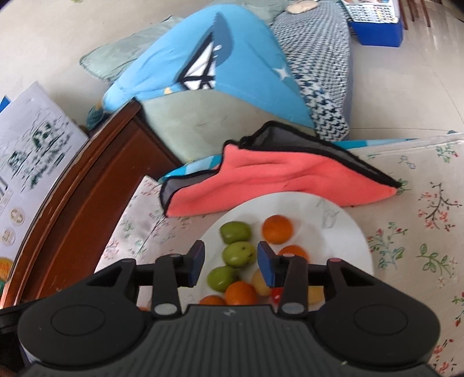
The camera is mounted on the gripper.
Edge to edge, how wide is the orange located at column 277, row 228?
1.2 inches

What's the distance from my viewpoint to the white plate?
7.4 inches

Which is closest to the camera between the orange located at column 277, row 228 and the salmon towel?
the orange

